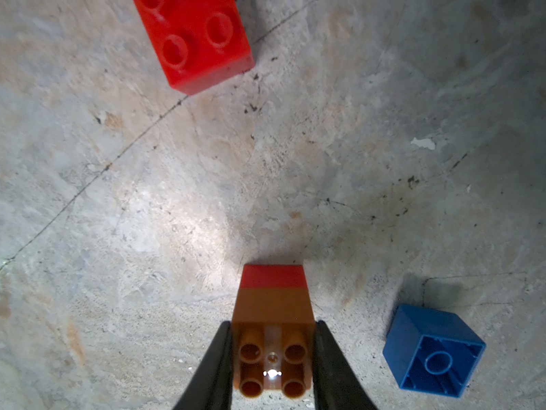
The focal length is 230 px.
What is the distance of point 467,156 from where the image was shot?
0.103 m

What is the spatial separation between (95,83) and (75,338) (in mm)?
123

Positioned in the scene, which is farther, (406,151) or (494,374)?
(494,374)

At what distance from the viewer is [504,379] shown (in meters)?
0.143

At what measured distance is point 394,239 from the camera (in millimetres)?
113

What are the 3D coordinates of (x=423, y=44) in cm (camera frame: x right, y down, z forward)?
(5.8, -5.8, 9.0)

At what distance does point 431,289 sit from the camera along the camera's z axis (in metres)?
0.122

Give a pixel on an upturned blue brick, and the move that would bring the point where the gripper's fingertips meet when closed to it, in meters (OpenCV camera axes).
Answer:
[435, 351], offset (0.075, 0.012, 0.012)

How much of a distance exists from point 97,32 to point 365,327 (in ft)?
0.569

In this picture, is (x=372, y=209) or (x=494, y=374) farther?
(x=494, y=374)

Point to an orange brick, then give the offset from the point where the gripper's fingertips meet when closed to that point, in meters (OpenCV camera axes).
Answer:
[273,309], offset (0.001, -0.012, -0.006)

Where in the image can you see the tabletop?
(112, 213)

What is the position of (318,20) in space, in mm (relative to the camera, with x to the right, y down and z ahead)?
(17, -64, 86)

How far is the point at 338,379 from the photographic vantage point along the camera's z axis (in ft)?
0.216

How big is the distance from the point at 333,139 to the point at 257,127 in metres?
0.033

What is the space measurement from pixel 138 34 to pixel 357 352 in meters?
0.175

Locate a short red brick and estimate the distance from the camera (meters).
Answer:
(272, 276), 0.107 meters

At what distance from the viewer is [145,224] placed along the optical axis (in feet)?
0.347

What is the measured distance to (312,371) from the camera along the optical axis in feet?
0.287

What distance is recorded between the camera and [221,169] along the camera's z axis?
0.100 m
